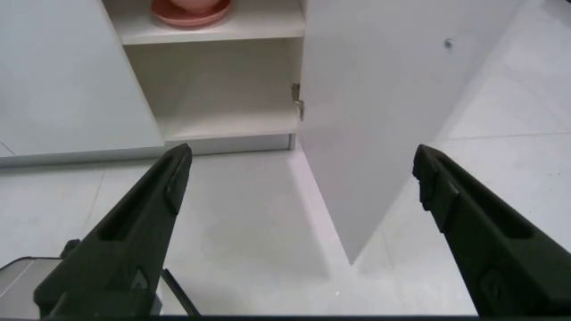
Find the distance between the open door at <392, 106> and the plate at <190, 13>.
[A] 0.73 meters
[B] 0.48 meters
[B]
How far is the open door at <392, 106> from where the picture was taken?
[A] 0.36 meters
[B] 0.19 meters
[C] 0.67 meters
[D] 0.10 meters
[A]
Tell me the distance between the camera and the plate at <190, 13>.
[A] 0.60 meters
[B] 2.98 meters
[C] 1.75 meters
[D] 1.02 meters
[A]
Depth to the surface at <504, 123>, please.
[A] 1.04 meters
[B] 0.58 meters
[A]
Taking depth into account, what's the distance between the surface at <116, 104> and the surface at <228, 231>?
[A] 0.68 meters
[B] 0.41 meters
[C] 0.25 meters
[B]
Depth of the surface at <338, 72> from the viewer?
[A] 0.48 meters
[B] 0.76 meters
[A]
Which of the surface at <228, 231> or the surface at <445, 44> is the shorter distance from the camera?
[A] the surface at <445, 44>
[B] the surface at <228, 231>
[A]
